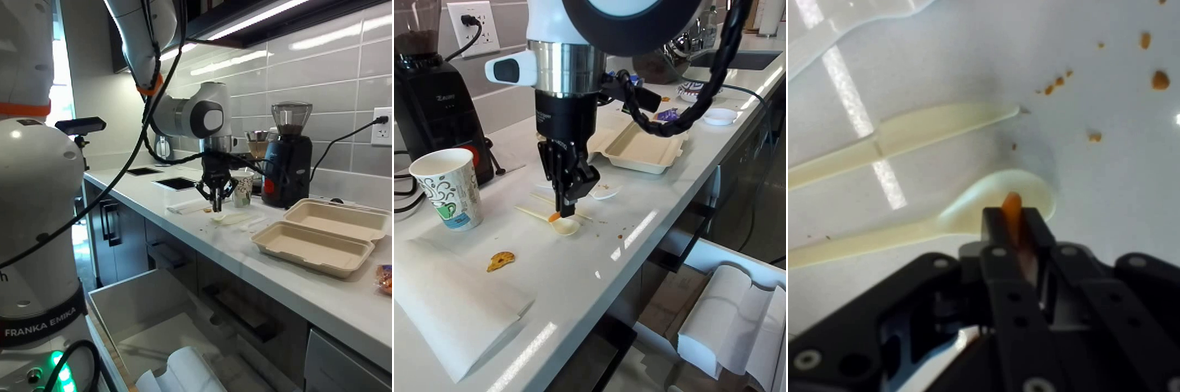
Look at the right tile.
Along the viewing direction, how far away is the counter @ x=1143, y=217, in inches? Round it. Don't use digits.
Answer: eight inches
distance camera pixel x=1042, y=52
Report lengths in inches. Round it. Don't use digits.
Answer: seven inches
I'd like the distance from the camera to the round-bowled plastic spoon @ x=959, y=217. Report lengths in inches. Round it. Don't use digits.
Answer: eight inches
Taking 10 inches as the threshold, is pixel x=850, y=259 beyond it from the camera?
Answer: no
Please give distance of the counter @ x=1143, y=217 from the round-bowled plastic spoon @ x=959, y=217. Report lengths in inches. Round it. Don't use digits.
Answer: four inches
